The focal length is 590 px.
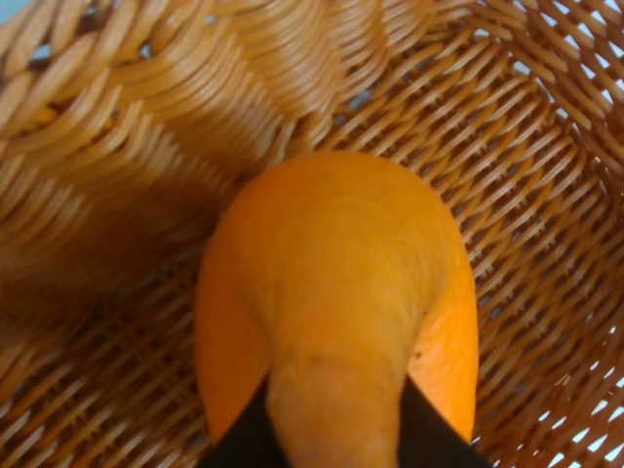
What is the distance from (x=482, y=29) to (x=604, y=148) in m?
0.057

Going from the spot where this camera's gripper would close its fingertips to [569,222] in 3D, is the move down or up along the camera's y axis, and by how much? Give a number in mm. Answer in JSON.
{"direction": "up", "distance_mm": 35}

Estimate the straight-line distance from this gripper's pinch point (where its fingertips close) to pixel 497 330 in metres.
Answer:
0.091

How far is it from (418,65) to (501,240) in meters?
0.063

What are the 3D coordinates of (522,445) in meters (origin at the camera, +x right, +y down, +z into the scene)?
(0.066, 0.067, 0.194)

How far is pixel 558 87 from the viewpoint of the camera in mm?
199

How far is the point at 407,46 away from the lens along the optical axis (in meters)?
0.189

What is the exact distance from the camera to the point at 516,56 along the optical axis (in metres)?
0.200

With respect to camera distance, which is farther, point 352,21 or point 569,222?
point 569,222

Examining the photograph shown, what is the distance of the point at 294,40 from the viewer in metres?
0.150

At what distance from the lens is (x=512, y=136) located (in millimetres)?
198

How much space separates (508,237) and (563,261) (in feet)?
0.068

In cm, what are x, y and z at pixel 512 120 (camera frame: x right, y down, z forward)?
(6.5, -3.9, 19.9)

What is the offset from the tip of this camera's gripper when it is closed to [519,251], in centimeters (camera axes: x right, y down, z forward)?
(6.4, -2.6, 7.4)

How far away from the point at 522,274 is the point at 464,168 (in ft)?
0.131

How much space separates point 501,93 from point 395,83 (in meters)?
0.037

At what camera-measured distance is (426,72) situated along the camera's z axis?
191 millimetres

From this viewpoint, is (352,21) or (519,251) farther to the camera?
(519,251)

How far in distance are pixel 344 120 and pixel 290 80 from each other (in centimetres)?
3.3

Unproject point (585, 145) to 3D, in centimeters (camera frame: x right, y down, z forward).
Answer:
(9.1, -3.1, 20.3)

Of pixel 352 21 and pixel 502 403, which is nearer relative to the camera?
pixel 352 21

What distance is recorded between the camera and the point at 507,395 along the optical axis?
0.641ft

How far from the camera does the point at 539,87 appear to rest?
0.664 feet

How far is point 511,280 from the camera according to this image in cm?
19.6
